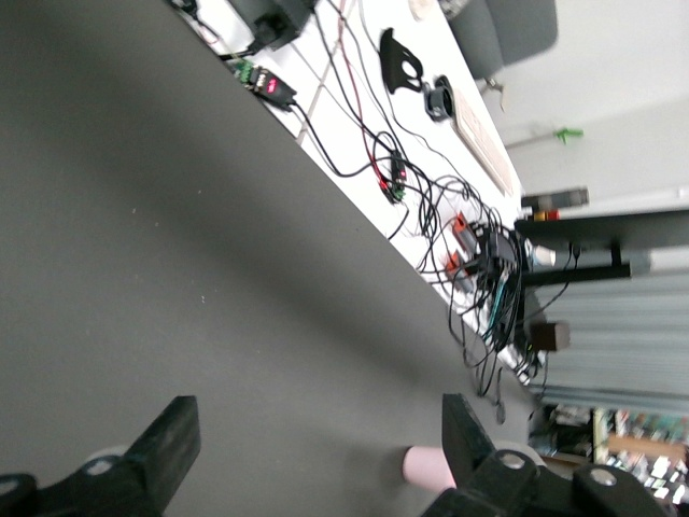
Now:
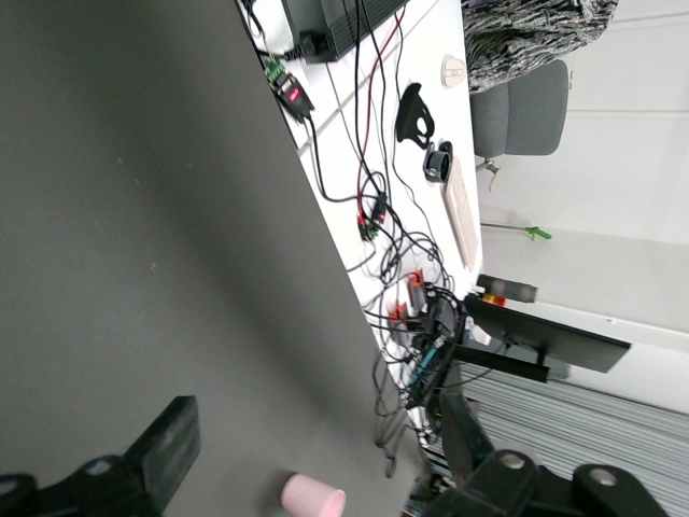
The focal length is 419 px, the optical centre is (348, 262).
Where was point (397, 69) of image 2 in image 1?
[364, 21]
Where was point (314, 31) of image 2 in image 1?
[267, 15]
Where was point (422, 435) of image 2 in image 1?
[520, 373]
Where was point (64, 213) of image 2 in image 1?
[103, 278]
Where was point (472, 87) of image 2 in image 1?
[446, 12]
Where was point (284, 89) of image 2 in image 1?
[260, 84]
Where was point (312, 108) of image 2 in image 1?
[294, 92]
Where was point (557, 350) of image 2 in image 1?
[630, 241]
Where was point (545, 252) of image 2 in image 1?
[582, 150]
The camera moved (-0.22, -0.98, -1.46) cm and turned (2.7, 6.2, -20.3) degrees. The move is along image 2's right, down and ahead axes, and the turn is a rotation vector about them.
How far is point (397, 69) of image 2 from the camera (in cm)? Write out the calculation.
In image 1: (364, 21)
Lens distortion: small
With the camera's turn undone = (364, 21) rotated by (-2.7, -6.2, 20.3) degrees = (396, 60)
Shift in y = 60 − 69 = -9 px, too small to triangulate
Depth by eye ≈ 77.4 cm
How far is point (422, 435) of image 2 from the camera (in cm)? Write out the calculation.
In image 1: (520, 373)
Lens distortion: small
With the camera's turn undone = (520, 373) rotated by (-2.7, -6.2, 20.3) degrees = (421, 435)
Shift in x = 421 − 422 = -1 px, too small to triangulate
Depth by eye ≈ 126.8 cm
